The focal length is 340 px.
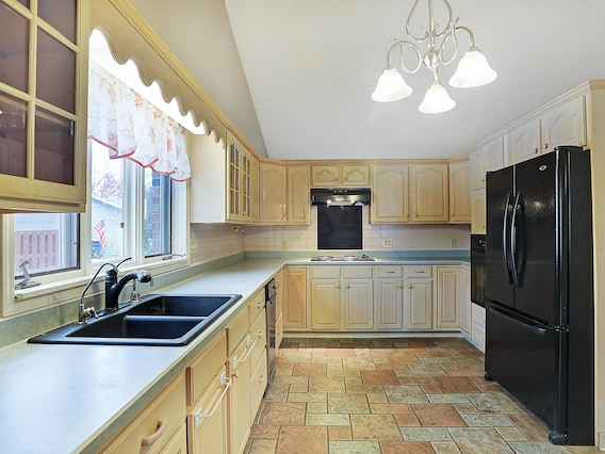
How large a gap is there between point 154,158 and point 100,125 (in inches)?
20.6

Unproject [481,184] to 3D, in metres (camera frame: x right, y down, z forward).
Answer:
(1.75, -0.41, 3.27)

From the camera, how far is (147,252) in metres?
2.36

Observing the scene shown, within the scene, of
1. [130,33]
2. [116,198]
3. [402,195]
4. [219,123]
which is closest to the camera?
[130,33]

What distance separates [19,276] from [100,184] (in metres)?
0.72

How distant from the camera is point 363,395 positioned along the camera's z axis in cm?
263

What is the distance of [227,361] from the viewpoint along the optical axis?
5.17 ft

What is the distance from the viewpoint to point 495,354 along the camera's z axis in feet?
8.88

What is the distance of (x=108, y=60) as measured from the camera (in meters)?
1.40

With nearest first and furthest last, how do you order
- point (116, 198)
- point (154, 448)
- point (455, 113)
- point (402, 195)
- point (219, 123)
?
1. point (154, 448)
2. point (116, 198)
3. point (219, 123)
4. point (455, 113)
5. point (402, 195)

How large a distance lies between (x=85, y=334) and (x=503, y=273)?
268 centimetres

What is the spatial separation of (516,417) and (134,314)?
2.56 m

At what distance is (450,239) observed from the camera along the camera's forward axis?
449 centimetres

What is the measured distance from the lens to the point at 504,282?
8.37ft

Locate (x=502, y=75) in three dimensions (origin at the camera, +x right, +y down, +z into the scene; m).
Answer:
(1.81, -1.38, 3.05)

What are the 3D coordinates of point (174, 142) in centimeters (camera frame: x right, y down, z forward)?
(-88, -58, 232)

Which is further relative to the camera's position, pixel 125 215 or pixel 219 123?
pixel 219 123

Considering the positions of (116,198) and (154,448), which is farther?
(116,198)

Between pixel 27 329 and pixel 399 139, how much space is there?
149 inches

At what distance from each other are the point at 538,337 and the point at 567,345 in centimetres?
17

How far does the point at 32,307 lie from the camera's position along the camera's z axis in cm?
124

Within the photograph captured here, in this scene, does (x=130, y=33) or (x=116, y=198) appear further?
(x=116, y=198)

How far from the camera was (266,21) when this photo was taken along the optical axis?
2699 mm
